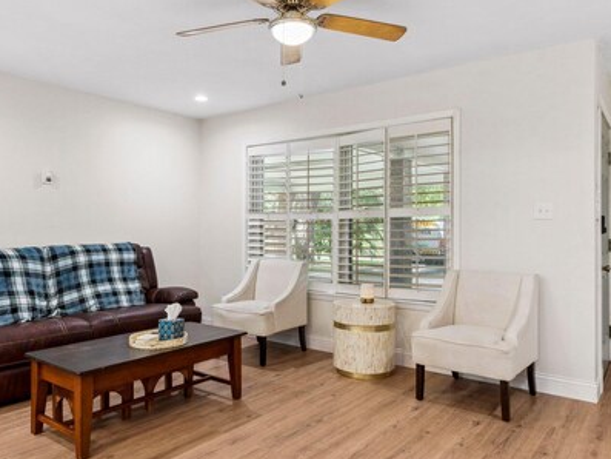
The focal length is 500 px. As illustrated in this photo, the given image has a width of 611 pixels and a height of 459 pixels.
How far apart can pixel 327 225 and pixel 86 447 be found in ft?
9.66

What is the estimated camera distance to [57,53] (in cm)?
362

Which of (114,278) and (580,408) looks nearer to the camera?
(580,408)

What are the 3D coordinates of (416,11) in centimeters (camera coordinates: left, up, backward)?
(-66, 132, -303)

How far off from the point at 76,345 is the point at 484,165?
127 inches

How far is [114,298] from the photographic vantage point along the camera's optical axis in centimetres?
441

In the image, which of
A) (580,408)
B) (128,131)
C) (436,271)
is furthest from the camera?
(128,131)

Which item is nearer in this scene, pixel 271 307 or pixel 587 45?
pixel 587 45

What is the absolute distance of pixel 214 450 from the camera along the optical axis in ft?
8.86

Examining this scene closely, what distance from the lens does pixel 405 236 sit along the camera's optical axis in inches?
172

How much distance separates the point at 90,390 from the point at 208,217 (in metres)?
3.41

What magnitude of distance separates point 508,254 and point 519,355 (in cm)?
86

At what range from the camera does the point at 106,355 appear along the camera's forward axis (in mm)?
2830

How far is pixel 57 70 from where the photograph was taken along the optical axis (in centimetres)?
401

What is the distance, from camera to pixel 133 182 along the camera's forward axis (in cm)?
513

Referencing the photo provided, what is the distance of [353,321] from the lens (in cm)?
399

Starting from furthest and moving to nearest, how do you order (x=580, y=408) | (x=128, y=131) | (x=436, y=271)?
(x=128, y=131) → (x=436, y=271) → (x=580, y=408)

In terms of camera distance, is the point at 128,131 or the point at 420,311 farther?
the point at 128,131

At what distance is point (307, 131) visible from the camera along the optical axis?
501cm

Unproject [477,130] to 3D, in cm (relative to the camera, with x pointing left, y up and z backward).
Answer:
(-136, 79, -402)

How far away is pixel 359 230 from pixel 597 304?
6.37ft

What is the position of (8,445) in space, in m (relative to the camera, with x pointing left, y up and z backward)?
(1.65, -1.20, -2.69)

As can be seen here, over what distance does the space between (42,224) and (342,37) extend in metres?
3.06
